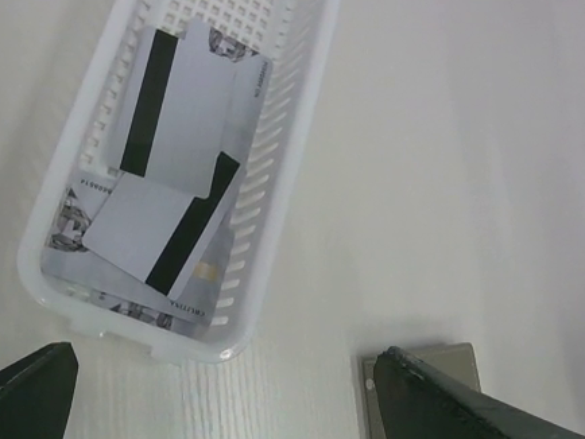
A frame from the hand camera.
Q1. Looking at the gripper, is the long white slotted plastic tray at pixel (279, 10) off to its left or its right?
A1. right

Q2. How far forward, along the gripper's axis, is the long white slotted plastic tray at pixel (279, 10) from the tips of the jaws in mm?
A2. 258

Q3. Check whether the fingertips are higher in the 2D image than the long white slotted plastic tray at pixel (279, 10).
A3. no

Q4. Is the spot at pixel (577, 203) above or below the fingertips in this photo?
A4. above

